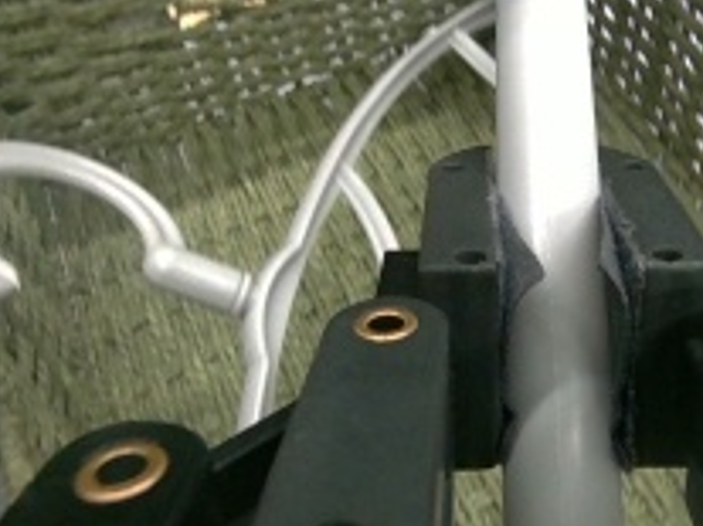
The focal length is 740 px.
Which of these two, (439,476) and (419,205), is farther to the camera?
(419,205)

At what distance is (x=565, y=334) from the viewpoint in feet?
0.303

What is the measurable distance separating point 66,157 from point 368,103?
9.6 cm

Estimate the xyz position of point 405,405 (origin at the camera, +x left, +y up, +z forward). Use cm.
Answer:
(-0.5, -1.3, 6.8)

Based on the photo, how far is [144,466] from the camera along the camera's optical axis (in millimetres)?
69

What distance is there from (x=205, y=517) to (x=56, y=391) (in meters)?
0.207

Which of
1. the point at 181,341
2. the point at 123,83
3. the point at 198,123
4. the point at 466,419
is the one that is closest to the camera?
the point at 466,419

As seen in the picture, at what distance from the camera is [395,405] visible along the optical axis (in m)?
0.068

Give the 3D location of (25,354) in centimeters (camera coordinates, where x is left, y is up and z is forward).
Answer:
(9.3, -2.7, 23.7)

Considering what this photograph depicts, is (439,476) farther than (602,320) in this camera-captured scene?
No

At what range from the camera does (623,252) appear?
0.284ft

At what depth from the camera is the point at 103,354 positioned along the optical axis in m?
0.289

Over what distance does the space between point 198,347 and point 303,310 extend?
1.57 inches

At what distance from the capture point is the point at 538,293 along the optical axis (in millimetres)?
96

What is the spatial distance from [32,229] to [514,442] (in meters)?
0.258

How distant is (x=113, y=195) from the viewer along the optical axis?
220 mm

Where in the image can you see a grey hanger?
[538, 55]

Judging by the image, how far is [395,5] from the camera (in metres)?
0.334
